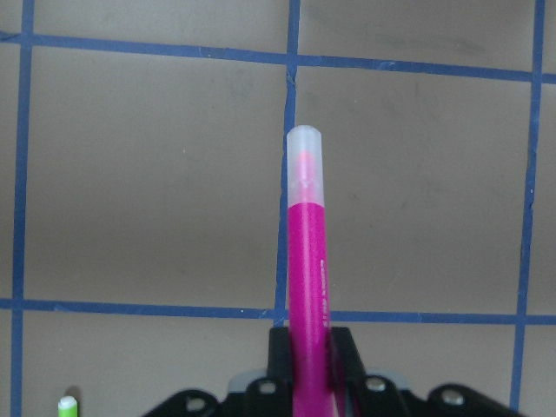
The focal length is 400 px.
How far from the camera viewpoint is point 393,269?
15.33 inches

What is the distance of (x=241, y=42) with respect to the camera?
373 millimetres

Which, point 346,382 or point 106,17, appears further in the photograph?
point 106,17

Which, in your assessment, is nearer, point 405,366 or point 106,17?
point 106,17

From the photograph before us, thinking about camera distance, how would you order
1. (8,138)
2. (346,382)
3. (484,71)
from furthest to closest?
(484,71) → (8,138) → (346,382)

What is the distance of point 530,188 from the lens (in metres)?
0.395

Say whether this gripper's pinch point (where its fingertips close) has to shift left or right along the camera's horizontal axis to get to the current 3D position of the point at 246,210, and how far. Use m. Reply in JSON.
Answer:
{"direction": "left", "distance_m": 0.043}

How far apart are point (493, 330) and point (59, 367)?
416 millimetres

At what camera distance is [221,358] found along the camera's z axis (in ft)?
1.254

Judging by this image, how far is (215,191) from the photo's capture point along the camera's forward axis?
0.377 meters

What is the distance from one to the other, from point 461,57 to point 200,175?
273 millimetres

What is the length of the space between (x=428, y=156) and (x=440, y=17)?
0.132 m

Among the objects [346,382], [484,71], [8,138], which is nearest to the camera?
[346,382]

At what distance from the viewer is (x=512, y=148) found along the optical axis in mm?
392

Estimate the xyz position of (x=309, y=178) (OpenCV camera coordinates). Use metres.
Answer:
(0.013, -0.013, 0.173)

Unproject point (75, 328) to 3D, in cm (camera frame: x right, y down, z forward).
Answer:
(-18.9, 11.1, 37.3)

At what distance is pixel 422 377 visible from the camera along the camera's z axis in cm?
39.5

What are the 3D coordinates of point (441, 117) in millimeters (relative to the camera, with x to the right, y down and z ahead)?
(155, -87, 387)

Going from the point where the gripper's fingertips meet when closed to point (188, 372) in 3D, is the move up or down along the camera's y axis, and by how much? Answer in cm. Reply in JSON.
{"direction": "down", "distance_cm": 9.7}

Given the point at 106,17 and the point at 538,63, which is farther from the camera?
the point at 538,63

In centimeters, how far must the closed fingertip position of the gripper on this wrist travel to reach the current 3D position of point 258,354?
24.1

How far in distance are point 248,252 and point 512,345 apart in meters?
0.278

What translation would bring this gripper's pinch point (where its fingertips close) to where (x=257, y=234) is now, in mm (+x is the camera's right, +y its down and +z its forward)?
(-33, -33, 220)

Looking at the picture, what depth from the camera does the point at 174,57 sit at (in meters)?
0.370

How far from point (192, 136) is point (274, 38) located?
119mm

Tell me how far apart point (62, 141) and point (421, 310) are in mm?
373

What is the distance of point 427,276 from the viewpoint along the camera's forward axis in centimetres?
39.2
